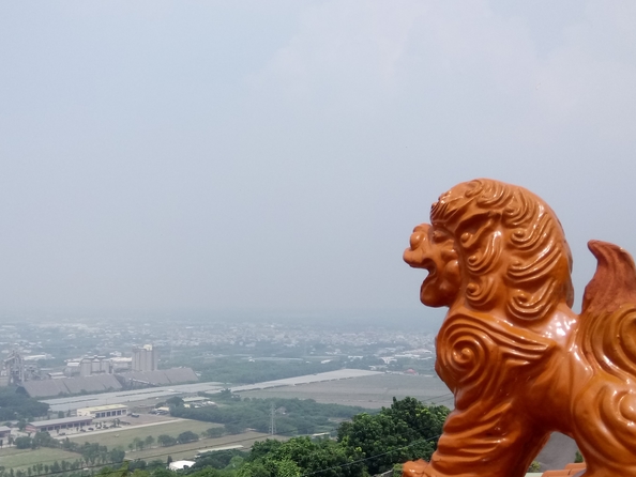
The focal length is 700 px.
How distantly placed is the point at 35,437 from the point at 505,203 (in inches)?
2103

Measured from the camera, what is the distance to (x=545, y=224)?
2.61 m

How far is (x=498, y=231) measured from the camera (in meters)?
2.61

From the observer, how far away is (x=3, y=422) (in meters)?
53.1

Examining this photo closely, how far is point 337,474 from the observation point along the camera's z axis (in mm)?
24259

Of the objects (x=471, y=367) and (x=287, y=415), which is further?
(x=287, y=415)

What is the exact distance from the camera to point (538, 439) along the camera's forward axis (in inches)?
101

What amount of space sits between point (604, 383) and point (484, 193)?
763 mm

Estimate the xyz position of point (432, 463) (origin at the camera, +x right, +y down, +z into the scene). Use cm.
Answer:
(42, 84, 259)

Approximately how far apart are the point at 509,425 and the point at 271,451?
1017 inches

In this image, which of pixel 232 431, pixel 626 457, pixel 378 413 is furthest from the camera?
pixel 232 431

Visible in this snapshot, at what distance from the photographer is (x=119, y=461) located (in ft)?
143

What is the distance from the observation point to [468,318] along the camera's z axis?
2.55 m

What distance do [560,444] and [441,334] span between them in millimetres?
796

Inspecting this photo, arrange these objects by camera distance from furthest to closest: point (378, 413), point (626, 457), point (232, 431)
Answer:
point (232, 431) > point (378, 413) > point (626, 457)

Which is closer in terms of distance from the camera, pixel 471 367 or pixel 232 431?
pixel 471 367

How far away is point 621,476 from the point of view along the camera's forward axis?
7.31 ft

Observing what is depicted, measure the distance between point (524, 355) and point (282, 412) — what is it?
192 feet

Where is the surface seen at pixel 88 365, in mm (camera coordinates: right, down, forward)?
(-25539, 14122, 74627)

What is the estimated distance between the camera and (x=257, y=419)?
57.8 m

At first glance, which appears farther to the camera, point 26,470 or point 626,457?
point 26,470

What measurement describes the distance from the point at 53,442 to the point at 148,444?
713cm

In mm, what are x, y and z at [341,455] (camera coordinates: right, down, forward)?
(813, 7862, 25004)
